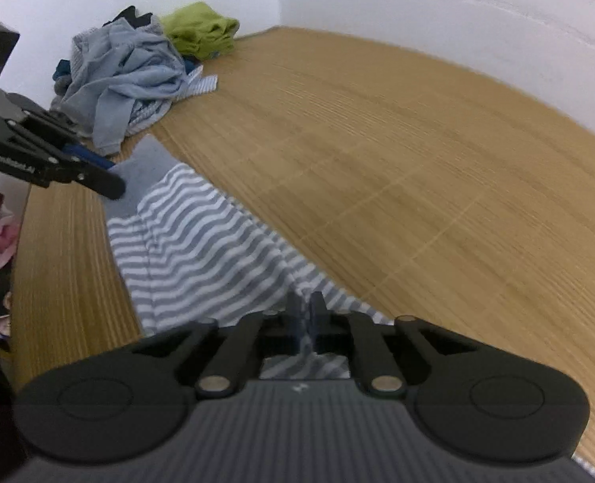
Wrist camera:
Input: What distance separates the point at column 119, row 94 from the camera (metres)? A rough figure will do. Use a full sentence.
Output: From where the picture was taken, the point at column 119, row 94 is about 0.33m away.
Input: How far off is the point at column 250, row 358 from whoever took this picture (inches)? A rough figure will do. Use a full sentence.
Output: In this image, the depth of the point at column 250, row 358 is roughly 3in.
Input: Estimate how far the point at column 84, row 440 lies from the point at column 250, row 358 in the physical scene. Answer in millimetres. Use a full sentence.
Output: The segment joining the point at column 250, row 358 and the point at column 84, row 440 has a length of 50mm.
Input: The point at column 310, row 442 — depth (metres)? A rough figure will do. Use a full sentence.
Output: The point at column 310, row 442 sits 0.04m from the camera.
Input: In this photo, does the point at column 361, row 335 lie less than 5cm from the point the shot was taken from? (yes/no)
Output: no
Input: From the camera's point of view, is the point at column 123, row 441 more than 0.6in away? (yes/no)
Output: yes
